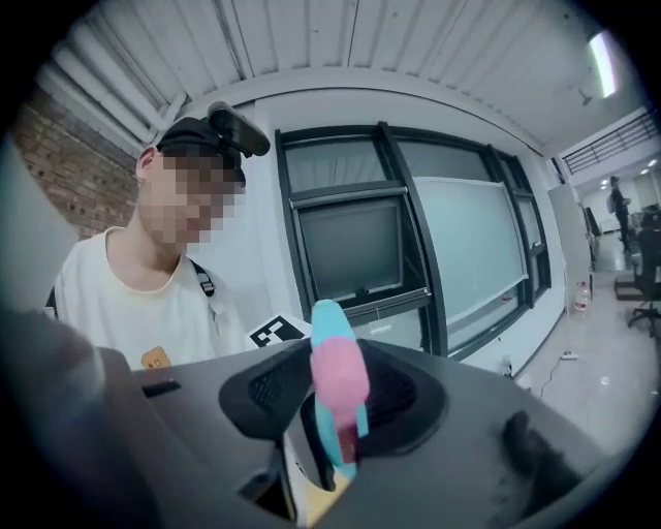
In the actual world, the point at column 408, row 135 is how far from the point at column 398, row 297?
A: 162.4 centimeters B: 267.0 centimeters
A
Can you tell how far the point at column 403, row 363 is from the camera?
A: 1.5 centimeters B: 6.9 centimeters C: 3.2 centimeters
B
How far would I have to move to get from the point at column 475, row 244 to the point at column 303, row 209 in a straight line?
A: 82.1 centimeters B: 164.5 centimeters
B
